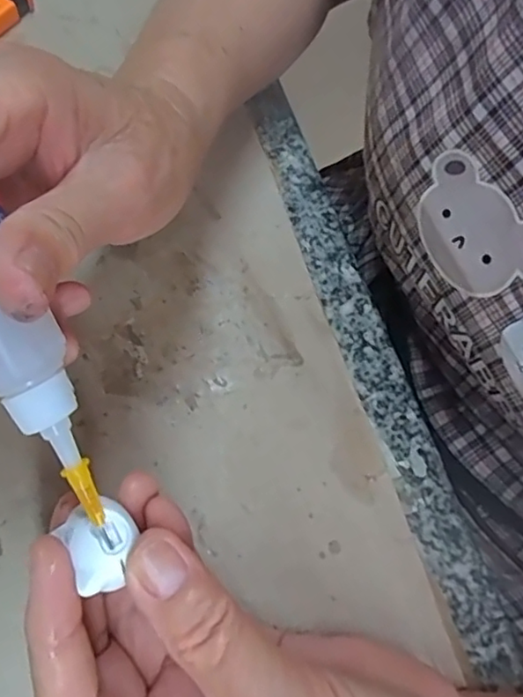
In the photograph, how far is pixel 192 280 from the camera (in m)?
0.257

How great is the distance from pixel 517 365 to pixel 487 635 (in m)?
0.096

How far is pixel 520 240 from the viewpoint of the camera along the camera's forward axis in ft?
0.654

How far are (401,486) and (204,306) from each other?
10.5 cm

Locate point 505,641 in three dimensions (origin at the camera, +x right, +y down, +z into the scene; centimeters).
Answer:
(8.1, 9.8, 23.2)

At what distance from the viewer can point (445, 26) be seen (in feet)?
0.671

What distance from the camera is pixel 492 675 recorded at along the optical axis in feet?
0.747

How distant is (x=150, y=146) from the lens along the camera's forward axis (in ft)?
0.542

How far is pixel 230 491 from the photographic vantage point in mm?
225

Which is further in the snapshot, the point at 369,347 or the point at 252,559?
the point at 369,347

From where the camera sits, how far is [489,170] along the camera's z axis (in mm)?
201

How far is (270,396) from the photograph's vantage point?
9.62 inches

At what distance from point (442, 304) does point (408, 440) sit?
0.188ft

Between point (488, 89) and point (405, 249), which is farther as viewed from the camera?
point (405, 249)

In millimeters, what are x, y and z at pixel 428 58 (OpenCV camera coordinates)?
(58, -106, 213)

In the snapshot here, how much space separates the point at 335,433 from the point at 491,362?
6.2cm

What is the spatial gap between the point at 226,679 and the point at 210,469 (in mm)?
87

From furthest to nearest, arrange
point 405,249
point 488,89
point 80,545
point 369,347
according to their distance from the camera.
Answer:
point 369,347
point 405,249
point 488,89
point 80,545

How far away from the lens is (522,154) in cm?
19.1

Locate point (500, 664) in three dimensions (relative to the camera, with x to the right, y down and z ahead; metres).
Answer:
(0.078, 0.105, 0.229)

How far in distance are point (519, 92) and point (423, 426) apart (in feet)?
0.431

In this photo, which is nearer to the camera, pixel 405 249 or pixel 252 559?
pixel 252 559

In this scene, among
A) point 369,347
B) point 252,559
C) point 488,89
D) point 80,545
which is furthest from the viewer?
point 369,347
